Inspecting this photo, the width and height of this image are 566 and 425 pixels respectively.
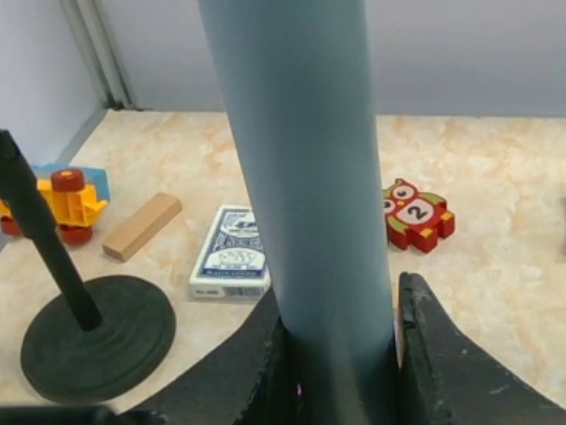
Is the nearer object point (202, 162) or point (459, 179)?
point (459, 179)

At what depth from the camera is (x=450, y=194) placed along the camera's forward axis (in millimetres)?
581

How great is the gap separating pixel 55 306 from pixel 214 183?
0.611 feet

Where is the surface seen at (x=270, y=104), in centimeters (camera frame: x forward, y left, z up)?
(8.2, 0.1, 1.3)

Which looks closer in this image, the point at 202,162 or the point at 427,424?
the point at 427,424

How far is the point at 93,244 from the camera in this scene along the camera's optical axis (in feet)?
2.000

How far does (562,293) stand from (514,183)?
12.9cm

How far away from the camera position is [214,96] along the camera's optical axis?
80.7cm

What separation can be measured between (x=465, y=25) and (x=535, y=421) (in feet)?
2.127

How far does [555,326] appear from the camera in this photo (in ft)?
1.508

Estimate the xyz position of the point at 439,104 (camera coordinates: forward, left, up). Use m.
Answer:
(0.732, -0.175, 0.120)

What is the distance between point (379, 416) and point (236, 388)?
4.4 centimetres

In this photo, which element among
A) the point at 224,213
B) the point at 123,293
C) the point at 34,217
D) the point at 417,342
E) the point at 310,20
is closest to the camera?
the point at 310,20

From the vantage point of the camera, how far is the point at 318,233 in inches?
3.69

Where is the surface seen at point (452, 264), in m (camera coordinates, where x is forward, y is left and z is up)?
(0.521, -0.134, -0.041)

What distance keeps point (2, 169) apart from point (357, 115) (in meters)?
0.364

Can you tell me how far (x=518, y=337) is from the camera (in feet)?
1.507

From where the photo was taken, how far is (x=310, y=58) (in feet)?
0.256

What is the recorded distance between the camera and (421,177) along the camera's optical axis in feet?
1.986

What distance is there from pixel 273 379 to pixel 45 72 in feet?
2.321

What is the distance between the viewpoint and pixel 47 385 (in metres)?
0.485

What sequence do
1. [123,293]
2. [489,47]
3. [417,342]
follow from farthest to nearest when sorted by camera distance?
[489,47] → [123,293] → [417,342]

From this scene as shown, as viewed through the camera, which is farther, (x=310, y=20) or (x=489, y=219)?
(x=489, y=219)
